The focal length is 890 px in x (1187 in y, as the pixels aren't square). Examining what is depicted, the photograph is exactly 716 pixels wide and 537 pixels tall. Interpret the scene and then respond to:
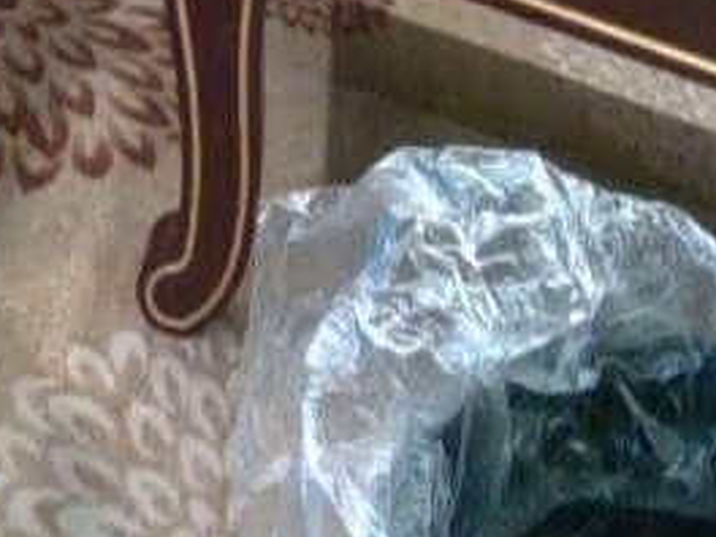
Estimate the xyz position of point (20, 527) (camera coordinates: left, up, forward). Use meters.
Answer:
(0.257, -0.146, 0.635)

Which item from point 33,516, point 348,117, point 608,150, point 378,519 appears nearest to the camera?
point 378,519

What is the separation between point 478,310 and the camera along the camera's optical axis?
0.678 feet

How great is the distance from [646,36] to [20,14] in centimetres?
72.7

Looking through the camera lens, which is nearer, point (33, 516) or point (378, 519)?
point (378, 519)

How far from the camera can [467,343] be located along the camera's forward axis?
0.201 m

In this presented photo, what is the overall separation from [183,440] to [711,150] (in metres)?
0.982

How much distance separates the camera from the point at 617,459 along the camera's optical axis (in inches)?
9.47

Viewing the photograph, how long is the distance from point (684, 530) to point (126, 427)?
56.1cm

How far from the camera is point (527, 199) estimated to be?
0.743 ft

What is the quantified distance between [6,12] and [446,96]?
0.581 meters

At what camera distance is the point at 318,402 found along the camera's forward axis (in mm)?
181

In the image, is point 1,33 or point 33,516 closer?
point 33,516

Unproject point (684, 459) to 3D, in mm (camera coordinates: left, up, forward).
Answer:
(-88, -39, 243)

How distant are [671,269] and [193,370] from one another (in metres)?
0.606

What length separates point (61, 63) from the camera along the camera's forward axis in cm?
101.7

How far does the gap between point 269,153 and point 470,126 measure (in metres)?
0.313

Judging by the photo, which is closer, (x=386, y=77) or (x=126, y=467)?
(x=126, y=467)

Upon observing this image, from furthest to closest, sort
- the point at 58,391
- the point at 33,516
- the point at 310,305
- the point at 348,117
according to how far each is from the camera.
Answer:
the point at 348,117 > the point at 58,391 > the point at 33,516 > the point at 310,305

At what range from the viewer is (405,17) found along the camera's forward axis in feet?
4.478

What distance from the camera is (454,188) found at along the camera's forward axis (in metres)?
0.219

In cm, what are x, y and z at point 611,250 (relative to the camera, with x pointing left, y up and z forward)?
(-6.3, 0.3, 23.0)

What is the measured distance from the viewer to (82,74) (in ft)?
3.335
